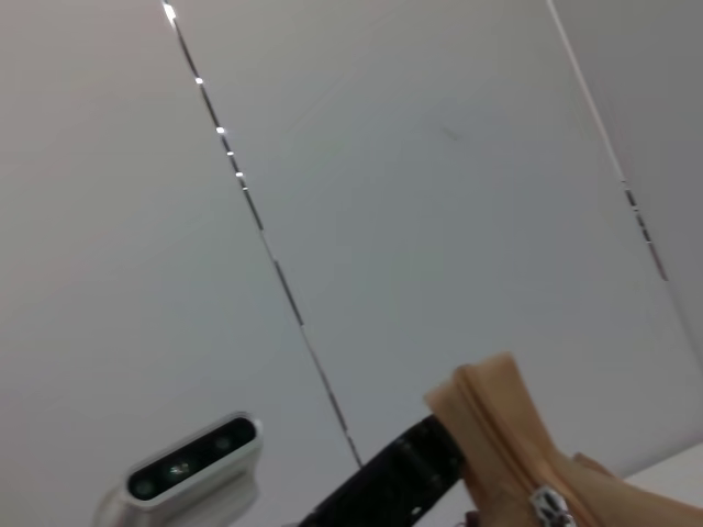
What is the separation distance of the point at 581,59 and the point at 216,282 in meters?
0.482

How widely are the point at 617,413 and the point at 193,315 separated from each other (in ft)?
1.621

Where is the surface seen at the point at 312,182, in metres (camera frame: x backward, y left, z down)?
(-0.731, 0.051, -0.091)

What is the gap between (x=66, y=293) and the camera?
69.8cm

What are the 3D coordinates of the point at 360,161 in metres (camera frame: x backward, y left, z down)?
(-0.738, -0.002, -0.115)

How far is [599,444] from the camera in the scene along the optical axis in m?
0.773

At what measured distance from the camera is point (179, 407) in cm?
71.3

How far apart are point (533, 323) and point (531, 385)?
0.072 meters

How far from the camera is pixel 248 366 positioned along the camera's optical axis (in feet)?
2.371

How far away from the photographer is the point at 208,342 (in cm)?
71.7

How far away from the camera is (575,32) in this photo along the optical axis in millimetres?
760

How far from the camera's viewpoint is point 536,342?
0.764 metres

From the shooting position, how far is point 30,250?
69.3cm

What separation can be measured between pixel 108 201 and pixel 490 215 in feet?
1.366
